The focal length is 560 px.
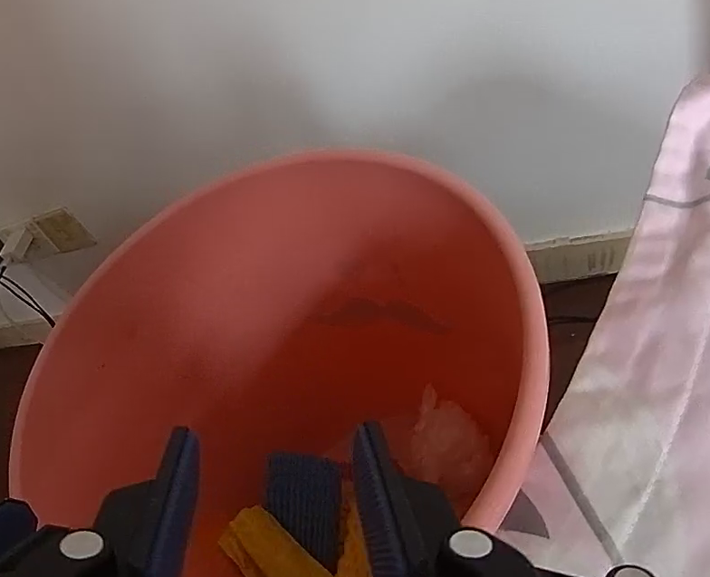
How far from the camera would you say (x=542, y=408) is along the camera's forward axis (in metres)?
0.146

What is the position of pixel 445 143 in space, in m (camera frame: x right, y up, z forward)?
(0.109, 0.170, 0.642)

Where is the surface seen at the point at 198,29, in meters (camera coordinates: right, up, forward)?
(-0.164, 0.287, 0.549)

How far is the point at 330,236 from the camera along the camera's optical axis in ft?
0.940

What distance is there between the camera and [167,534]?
3.30 inches

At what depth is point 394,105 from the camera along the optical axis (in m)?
0.608

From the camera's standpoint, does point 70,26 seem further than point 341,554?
Yes

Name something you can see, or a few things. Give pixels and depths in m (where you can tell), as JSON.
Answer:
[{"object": "crumpled clear plastic bag", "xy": [445, 438]}, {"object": "pink plastic basin", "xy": [128, 352], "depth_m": 0.275}]

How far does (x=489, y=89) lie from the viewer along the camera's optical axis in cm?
57.5

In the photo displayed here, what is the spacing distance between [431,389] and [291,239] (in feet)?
0.446

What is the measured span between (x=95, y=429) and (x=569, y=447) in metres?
0.216

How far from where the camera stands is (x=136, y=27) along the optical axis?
54.8 cm

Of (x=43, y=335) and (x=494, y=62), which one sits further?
(x=43, y=335)

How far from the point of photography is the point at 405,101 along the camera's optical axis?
0.603 m

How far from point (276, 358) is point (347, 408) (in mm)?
69

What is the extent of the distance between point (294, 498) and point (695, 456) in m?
0.239

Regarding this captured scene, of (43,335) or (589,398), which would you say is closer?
(589,398)

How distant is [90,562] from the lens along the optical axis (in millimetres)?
68
